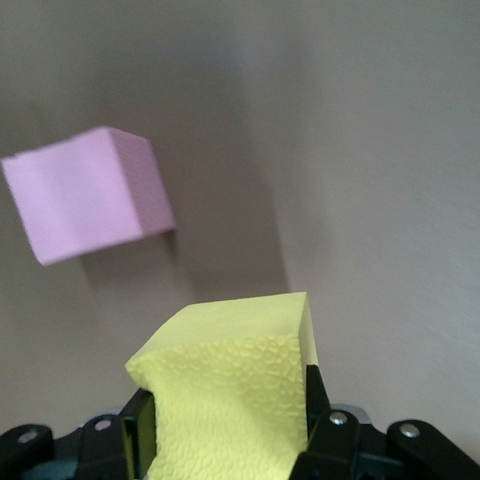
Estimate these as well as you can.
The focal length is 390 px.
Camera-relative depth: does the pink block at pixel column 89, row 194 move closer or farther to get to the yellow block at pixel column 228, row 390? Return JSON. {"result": "closer"}
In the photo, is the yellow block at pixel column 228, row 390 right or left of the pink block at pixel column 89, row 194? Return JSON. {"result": "right"}
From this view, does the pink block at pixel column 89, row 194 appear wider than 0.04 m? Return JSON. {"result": true}
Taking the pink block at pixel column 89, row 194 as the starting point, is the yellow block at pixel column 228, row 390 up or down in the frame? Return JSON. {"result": "down"}
